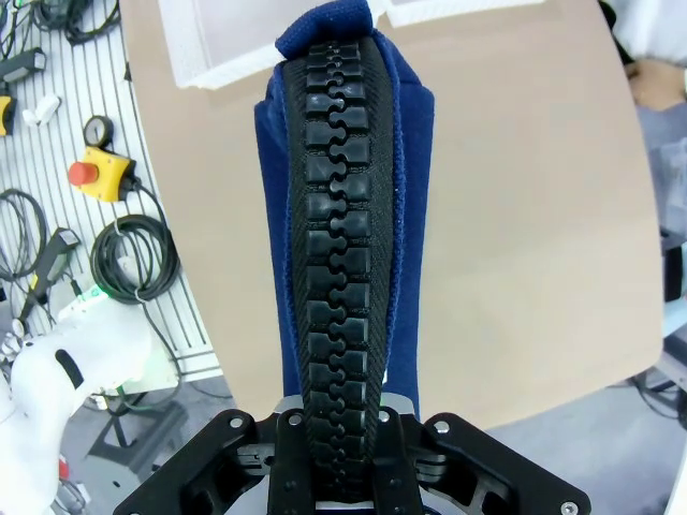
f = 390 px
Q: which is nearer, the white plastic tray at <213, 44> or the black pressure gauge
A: The white plastic tray, by the look of it.
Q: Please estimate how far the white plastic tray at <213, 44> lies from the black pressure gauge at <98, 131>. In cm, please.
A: About 30.2 cm.
